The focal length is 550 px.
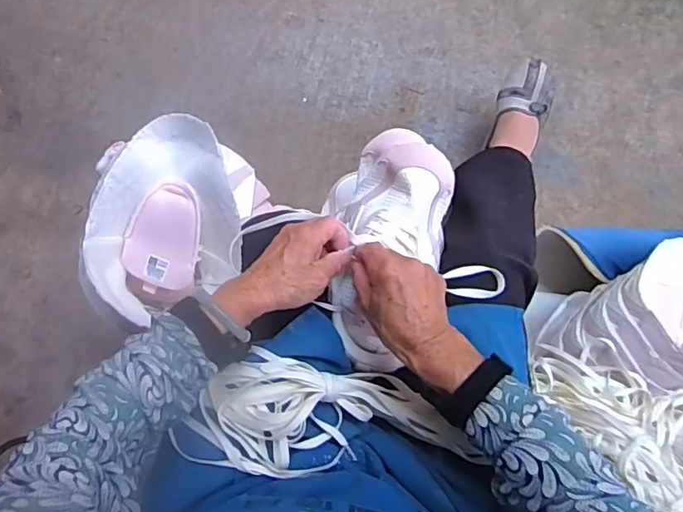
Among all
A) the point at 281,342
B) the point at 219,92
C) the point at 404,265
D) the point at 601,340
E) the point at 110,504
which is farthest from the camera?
the point at 219,92

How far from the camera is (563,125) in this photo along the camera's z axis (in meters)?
1.028

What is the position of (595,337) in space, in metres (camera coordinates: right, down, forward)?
(0.331, 0.108, 0.762)

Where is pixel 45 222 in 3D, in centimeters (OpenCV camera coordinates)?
(-53.9, -6.1, 94.5)

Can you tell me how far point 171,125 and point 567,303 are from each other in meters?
0.646

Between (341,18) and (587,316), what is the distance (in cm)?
68.0

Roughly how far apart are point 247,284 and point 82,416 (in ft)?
0.557

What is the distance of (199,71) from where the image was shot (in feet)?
3.302

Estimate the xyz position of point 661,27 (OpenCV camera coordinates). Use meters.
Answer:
(0.588, -0.425, 1.087)

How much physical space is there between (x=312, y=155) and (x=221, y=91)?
8.35 inches

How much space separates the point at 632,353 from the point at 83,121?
3.133 ft

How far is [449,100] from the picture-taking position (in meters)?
1.034

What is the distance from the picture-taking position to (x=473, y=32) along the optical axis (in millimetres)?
1064

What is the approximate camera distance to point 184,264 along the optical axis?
23.42 inches

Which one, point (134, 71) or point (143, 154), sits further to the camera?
point (134, 71)

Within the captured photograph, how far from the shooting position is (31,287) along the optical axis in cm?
91.9

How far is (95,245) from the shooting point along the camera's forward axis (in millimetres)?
561

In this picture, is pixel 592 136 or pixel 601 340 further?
pixel 592 136

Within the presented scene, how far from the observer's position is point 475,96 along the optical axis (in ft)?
3.395

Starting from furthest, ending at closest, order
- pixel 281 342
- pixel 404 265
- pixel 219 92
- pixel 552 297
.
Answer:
1. pixel 219 92
2. pixel 552 297
3. pixel 281 342
4. pixel 404 265

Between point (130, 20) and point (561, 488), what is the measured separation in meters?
1.036

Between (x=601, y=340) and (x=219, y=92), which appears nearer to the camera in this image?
(x=601, y=340)

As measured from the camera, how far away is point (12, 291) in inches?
35.96
